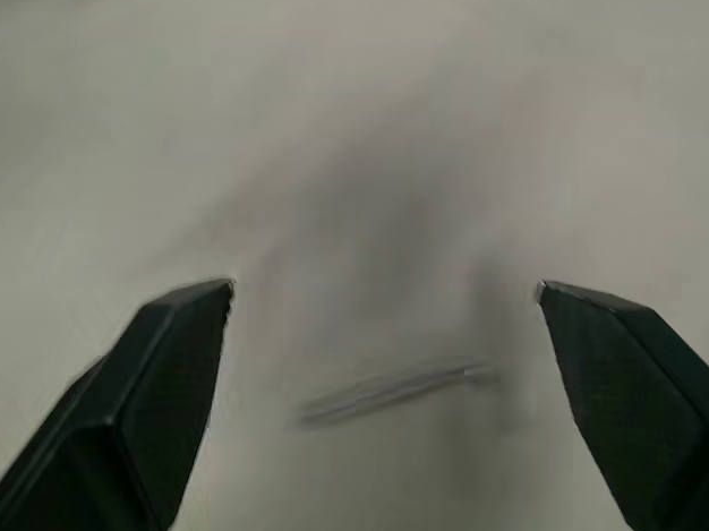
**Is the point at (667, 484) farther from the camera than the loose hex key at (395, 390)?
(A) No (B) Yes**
A

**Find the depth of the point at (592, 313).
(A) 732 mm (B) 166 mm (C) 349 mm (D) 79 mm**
D

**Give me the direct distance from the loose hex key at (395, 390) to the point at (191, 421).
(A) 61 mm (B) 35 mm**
A

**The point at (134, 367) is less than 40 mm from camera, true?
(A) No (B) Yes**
A

